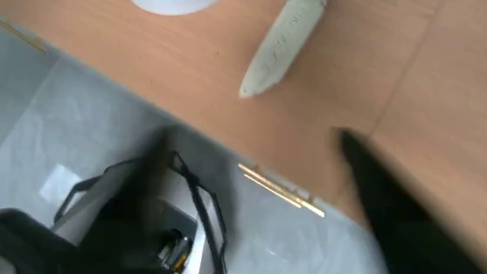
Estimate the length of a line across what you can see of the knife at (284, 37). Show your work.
Real span ≈ 4.3 cm
Edges: (270, 29), (301, 48)
Apparent span = √((301 - 270)² + (48 - 29)²) = 36 px
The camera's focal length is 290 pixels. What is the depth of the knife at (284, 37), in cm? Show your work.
Distance from the camera = focal length × real span / apparent span = 290 × 4.3 / 36 = 34.6 cm
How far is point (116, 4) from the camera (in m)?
0.346
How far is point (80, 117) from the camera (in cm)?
117.6
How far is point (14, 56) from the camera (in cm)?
104.6
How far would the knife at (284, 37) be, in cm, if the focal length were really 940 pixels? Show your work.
Distance from the camera = focal length × real span / apparent span = 940 × 4.3 / 36 = 112.3 cm
